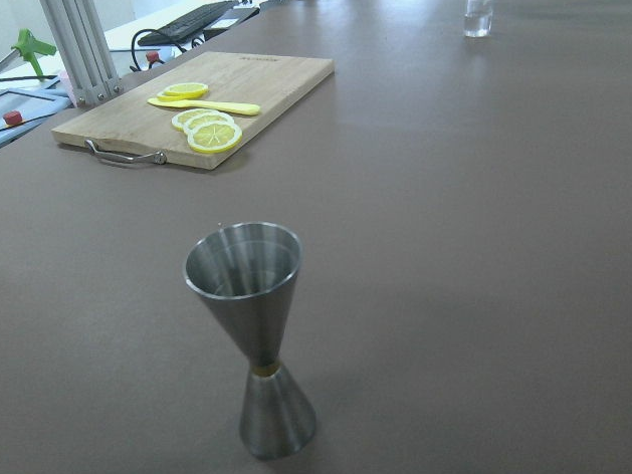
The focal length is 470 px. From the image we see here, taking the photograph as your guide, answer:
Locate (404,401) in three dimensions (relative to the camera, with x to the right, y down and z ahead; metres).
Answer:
(0.049, 0.091, 0.257)

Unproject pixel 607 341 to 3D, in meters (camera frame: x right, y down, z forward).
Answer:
(0.174, 0.063, 0.278)

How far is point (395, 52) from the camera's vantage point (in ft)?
2.53

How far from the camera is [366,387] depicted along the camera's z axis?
26.7 cm

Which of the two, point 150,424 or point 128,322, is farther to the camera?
point 128,322

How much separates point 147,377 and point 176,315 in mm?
51

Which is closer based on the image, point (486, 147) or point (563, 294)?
point (563, 294)

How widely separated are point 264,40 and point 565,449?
33.44 inches

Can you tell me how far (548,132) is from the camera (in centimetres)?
50.2

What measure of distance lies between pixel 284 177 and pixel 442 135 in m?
0.18

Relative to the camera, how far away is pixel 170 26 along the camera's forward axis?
1418 millimetres

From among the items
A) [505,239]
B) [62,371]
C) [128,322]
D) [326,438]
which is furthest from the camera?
[505,239]

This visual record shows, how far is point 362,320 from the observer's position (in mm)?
307

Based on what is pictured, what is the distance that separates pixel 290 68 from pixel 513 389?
56.6 centimetres

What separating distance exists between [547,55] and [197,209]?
584 mm

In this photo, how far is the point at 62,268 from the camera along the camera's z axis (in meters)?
0.38

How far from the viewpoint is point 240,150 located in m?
0.52

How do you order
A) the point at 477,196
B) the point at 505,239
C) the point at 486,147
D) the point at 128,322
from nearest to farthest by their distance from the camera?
the point at 128,322, the point at 505,239, the point at 477,196, the point at 486,147

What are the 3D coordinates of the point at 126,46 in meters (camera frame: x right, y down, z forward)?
(-0.539, -0.540, 1.325)

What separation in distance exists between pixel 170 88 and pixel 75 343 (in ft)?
1.36

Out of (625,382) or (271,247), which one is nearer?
(271,247)

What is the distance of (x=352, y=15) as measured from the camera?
1004 mm

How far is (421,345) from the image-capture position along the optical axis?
0.29m
